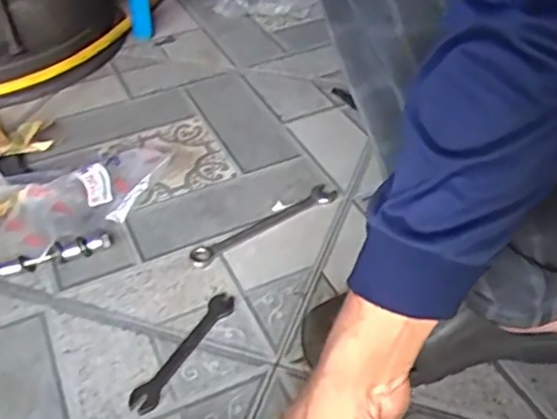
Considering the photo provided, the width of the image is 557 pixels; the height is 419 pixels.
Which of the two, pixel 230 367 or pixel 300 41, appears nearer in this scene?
pixel 230 367

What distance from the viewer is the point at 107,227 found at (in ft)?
2.42

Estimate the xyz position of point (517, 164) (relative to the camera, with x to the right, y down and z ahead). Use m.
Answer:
(0.125, -0.023, 0.336)

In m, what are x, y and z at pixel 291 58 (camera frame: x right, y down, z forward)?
(0.021, -0.239, 1.020)

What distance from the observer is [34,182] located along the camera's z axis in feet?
2.52

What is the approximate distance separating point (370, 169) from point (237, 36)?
40.4 centimetres

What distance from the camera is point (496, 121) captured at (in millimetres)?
333

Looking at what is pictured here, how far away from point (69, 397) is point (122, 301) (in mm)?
114

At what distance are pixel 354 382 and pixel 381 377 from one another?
0.02 metres

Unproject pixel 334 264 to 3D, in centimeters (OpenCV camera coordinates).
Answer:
(5.9, 5.8, 67.6)

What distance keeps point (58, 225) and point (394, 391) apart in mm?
462

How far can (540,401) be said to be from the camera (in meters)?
0.55

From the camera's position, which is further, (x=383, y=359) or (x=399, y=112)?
(x=399, y=112)

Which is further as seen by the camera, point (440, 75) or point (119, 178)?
point (119, 178)

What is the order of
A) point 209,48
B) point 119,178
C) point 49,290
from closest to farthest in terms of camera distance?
point 49,290 → point 119,178 → point 209,48

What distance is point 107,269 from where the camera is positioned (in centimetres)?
69.3

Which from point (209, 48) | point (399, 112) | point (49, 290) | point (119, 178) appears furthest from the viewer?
point (209, 48)

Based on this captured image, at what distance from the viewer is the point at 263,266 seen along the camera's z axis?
26.86 inches

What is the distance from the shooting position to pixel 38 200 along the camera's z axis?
724 mm

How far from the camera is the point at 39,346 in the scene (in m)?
0.62

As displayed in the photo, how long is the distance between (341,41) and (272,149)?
1.207 feet

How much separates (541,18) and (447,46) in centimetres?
4.8

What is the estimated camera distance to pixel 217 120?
897 mm
